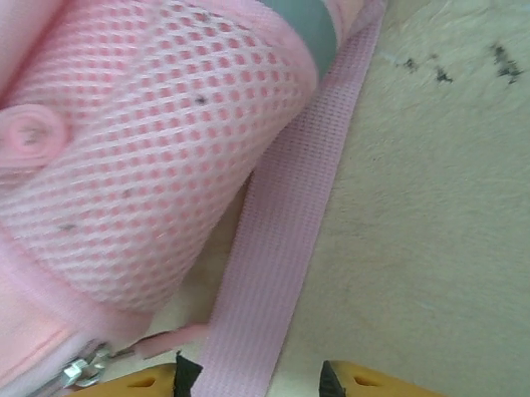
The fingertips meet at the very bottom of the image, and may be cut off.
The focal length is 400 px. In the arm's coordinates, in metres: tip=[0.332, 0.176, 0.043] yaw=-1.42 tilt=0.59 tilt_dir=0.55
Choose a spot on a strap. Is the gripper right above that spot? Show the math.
Strap: at (276, 301)
Where the gripper would land: (281, 352)
Error right in the image ≈ -0.002 m
Error up in the image ≈ 0.015 m
Image right, in the arm's axes = (cos(yaw), sin(yaw)) = (cos(-1.42), sin(-1.42)) = (0.150, -0.989)
Image up, in the arm's axes = (-sin(yaw), cos(yaw)) = (0.989, 0.150)
Move = error right · image right + error up · image up = -0.002 · (0.150, -0.989) + 0.015 · (0.989, 0.150) = (0.015, 0.004) m
New position = tip + move = (0.332, 0.176) + (0.015, 0.004) = (0.347, 0.180) m
Length of the move = √(0.015² + 0.004²) = 0.016 m
Lined up (within 0.02 m)? 0.016 < 0.02, so yes
